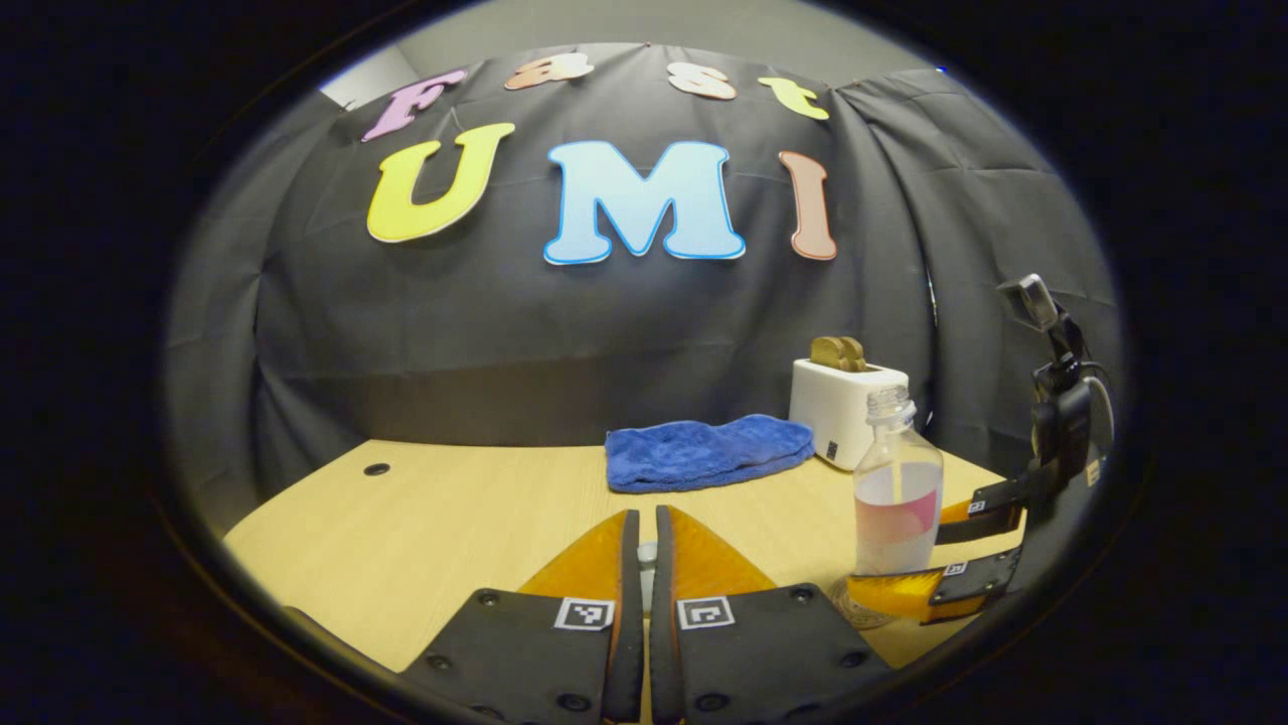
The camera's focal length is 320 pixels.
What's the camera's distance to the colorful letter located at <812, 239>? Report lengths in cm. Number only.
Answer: 65.1
